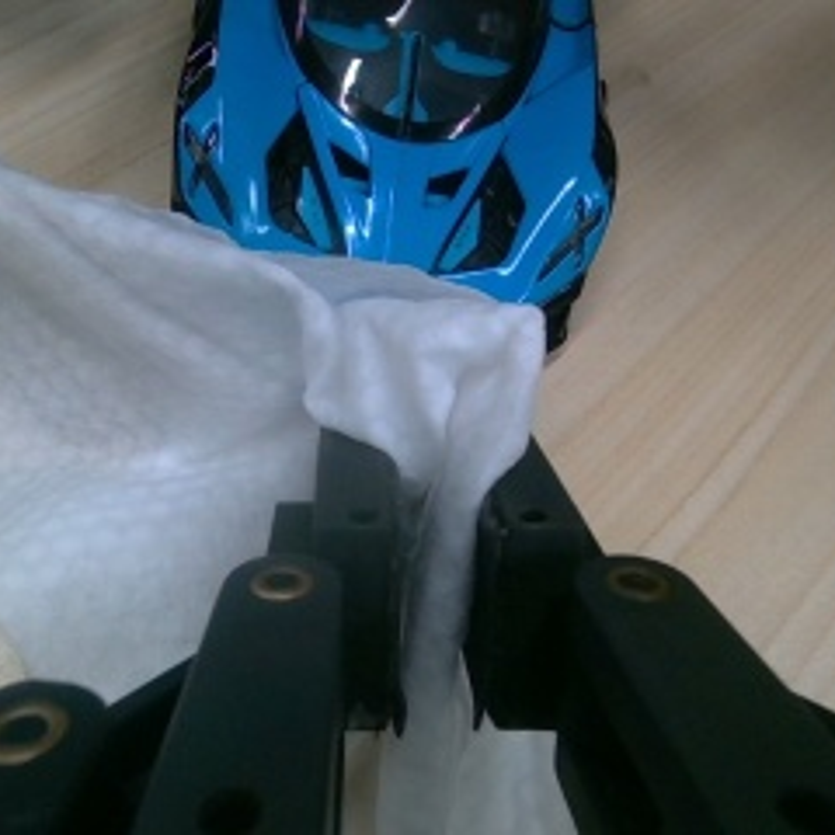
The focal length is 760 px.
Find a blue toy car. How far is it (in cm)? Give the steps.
Location: (391, 130)
Endpoints: (175, 173), (614, 173)
Size in the image = 614 − 175 = 439 px
Physical size ≈ 6.5 cm
Distance from the camera = focal length × physical size ÷ size in the image = 760 × 6.5 ÷ 439 = 11.3 cm
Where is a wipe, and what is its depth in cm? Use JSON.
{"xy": [74, 394], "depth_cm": 9.4}
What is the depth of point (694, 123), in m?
0.16
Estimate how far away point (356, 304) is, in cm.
8.2
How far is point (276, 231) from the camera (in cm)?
10.7
